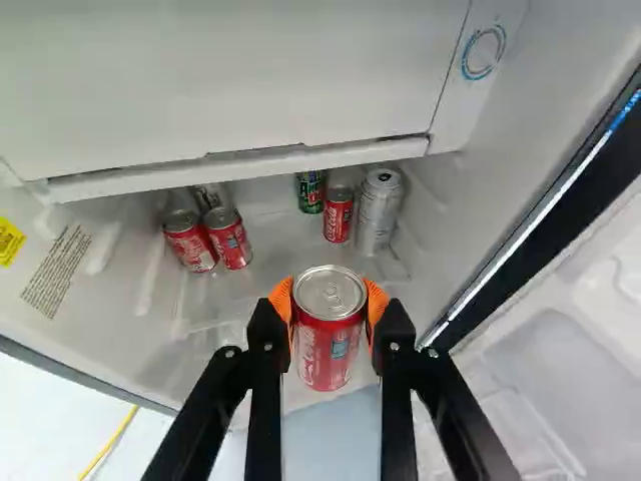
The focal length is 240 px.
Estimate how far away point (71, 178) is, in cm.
18.3
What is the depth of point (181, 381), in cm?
35.7
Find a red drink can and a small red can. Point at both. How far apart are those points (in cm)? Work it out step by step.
Red drink can: pixel (185, 234), depth ~ 35.9 cm
Small red can: pixel (223, 222), depth ~ 37.0 cm
Offset in the image plane ~ 5.7 cm
Depth offset = 37.0 - 35.9 = 1.1 cm
Total distance = sqrt(offset in the image plane**2 + depth offset**2) = sqrt(5.7**2 + 1.1**2) = 5.8 cm
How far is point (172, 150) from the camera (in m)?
0.177
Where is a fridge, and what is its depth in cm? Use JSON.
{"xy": [497, 102], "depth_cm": 21.4}
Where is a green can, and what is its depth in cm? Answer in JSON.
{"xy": [310, 182], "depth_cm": 47.8}
